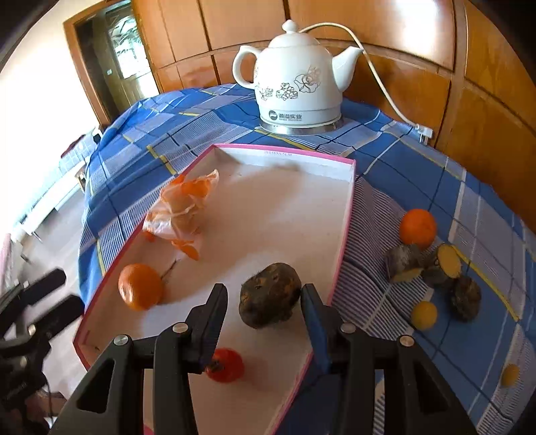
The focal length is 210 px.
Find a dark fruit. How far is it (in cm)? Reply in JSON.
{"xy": [268, 296], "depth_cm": 12.0}
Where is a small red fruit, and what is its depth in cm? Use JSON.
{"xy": [226, 367], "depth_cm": 10.4}
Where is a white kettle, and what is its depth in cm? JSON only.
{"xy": [298, 83], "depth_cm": 23.0}
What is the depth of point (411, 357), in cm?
5.3
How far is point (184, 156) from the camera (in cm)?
30.7
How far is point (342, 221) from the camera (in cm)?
18.2
